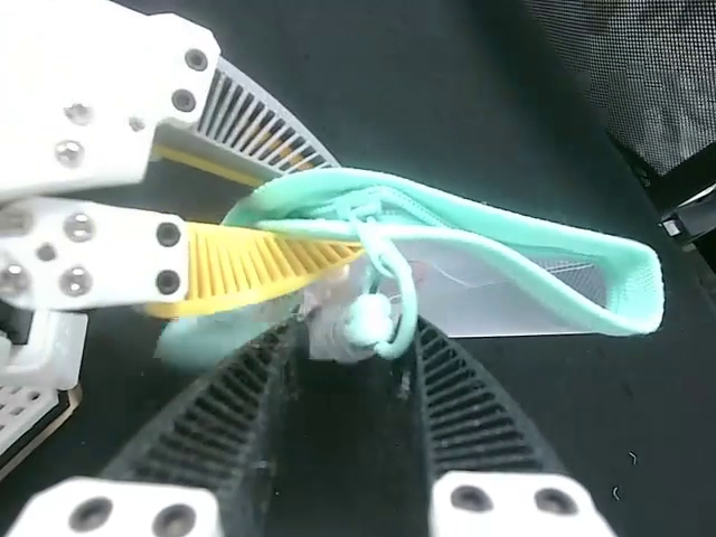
the zip slider at (364, 214) to the spot at pixel (258, 461) dist	0.071m
the zip slider at (364, 214) depth	0.139m
the spot at pixel (94, 88) depth value	0.091m
the spot at pixel (392, 263) z-depth	0.127m
the spot at pixel (17, 457) z-depth	0.254m
